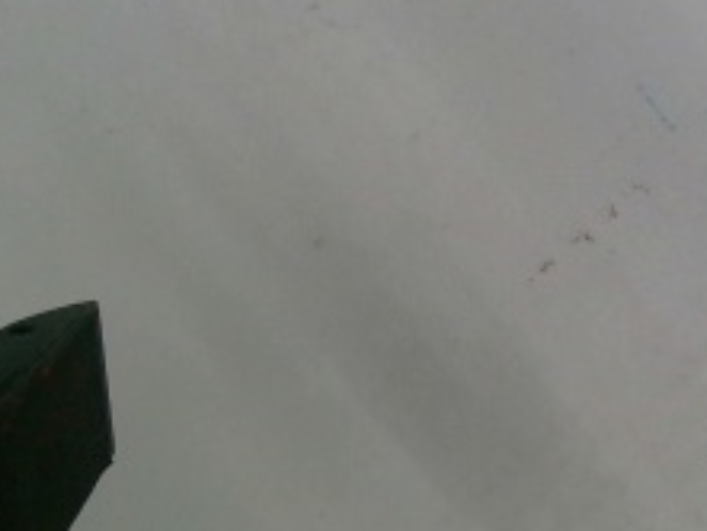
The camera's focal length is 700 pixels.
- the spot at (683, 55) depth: 7 inches
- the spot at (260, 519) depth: 7 inches
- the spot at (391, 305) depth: 7 inches
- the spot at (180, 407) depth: 7 inches
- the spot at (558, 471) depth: 7 inches
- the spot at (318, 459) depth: 7 inches
